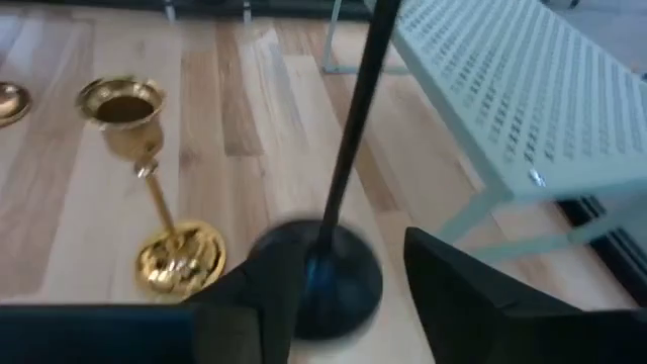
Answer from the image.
<question>Estimate the gripper-frame move that brings the fingertips to the gold cup near <119, 101>. Roughly is fine. Answer in a sentence.</question>
<answer>The fingertips will meet the gold cup near <119, 101> after a gripper-frame move of 10 cm to the left, 4 cm up and 4 cm forward.</answer>
